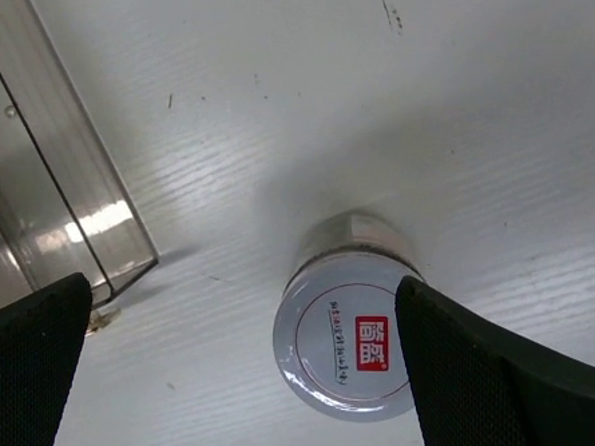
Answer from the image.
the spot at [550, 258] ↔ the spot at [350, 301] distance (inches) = 5.4
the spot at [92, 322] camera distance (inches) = 11.7
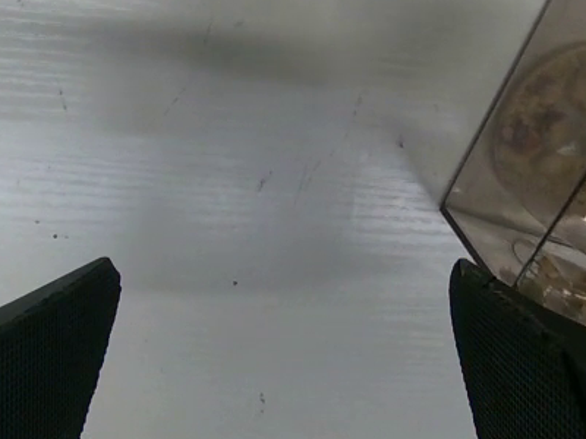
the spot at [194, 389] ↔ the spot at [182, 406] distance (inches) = 0.4
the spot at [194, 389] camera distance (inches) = 9.5
